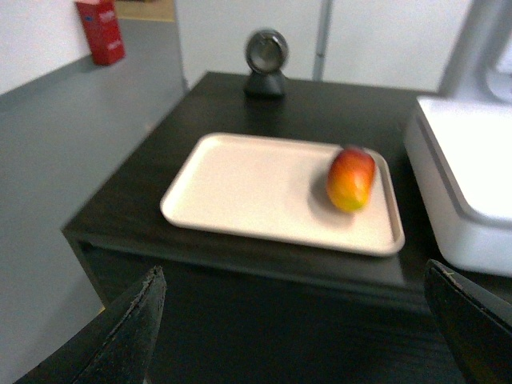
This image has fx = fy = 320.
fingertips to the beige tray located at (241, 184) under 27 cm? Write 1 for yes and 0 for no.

0

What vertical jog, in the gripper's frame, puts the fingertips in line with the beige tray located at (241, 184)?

15.1 cm down

